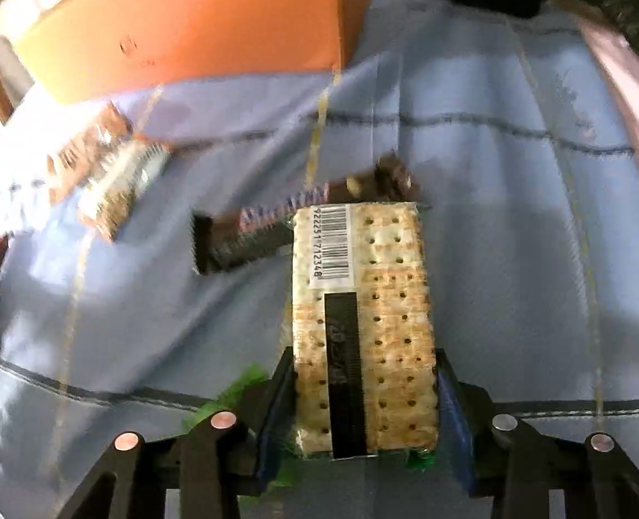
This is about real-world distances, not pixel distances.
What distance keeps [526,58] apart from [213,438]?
0.320 meters

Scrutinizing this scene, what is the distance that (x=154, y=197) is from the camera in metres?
0.196

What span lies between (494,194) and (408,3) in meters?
0.227

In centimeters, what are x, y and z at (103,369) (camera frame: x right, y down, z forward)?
(-12.6, 6.0, 16.0)

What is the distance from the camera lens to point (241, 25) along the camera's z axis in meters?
0.185

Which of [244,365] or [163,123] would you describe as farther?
[163,123]

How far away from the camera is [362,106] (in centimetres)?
19.9

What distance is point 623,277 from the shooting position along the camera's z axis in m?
0.137

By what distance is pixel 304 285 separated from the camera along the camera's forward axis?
0.383 ft

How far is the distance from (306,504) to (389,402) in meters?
0.073

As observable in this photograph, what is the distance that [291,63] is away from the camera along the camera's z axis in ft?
0.702

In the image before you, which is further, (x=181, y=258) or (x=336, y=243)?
(x=181, y=258)

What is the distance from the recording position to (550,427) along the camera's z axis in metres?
0.118

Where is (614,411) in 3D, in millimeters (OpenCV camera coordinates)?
(147, 78, 111)

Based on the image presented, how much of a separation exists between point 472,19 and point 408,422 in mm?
330

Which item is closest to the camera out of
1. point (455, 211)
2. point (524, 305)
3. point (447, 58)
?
point (524, 305)

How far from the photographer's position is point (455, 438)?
0.072m
